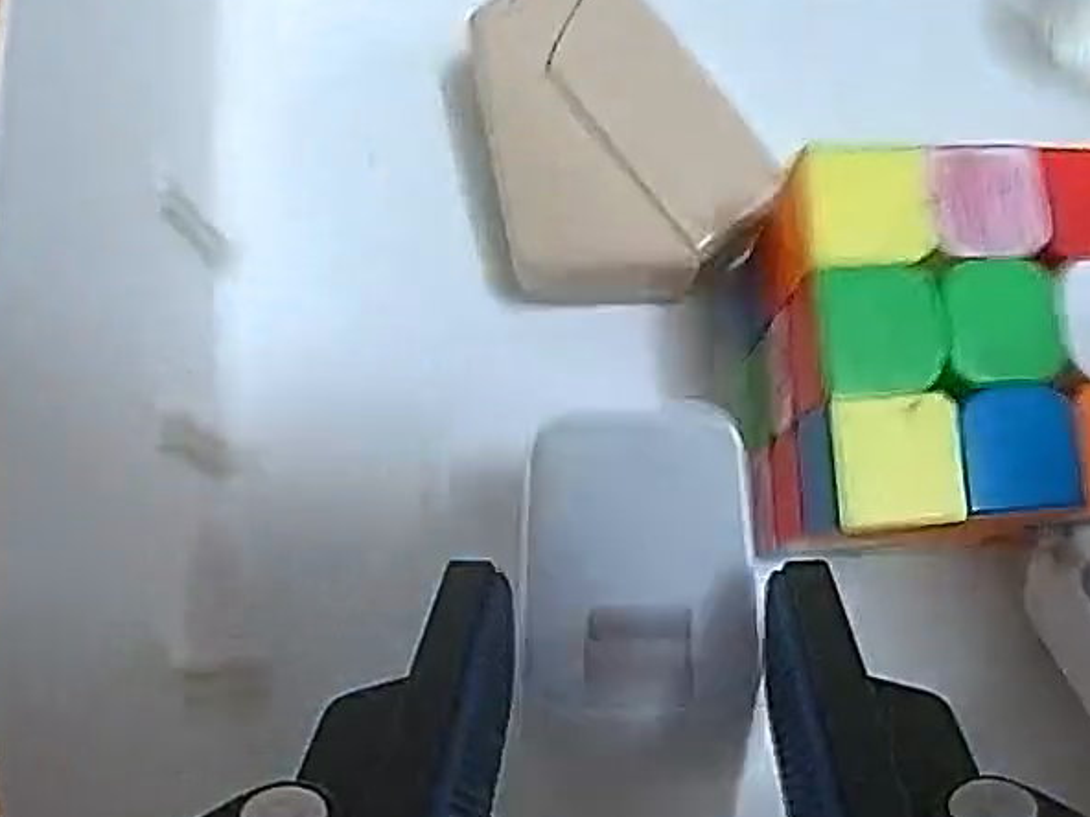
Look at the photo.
If the robot picked up the colourful puzzle cube seen at <969, 350>, which horizontal direction would it need to carry it to reach the small white box seen at <637, 497>?

Left

Does the beige wedge-shaped block seen at <591, 148> exceed the width that fits between gripper fingers opened to 9 cm?

No

In relation to the colourful puzzle cube seen at <969, 350>, is the beige wedge-shaped block seen at <591, 148> right or left in the image?

Left

